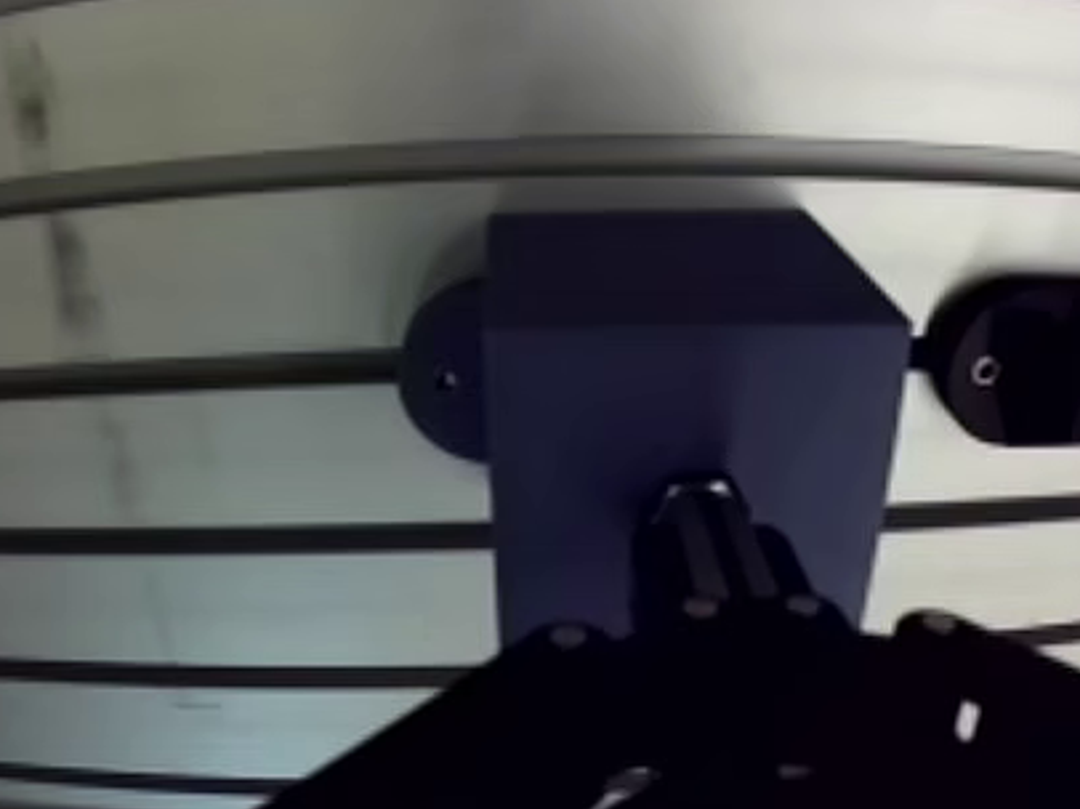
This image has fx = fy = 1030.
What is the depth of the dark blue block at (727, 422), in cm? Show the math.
Physical size ≈ 7.3 cm
Edge pixels: (488, 428), (895, 418)
Size in pixels = √((895 - 488)² + (428 - 418)²) = 407 px
Depth = focal length × physical size / size in pixels = 1030 × 7.3 / 407 = 18.5 cm
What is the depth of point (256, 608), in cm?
28.2
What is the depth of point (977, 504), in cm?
27.6
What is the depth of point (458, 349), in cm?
23.3
